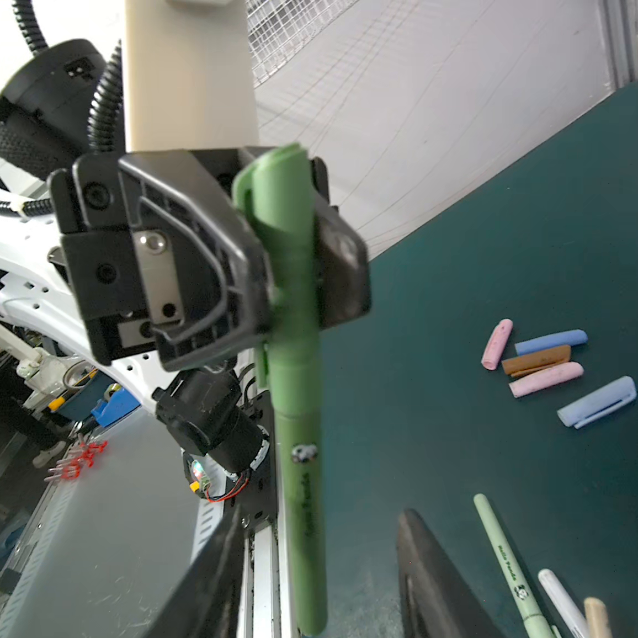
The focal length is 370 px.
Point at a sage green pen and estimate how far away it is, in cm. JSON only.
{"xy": [273, 191], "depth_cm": 7.8}
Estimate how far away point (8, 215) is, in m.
0.320
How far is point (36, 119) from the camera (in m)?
0.191
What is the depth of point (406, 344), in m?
0.476
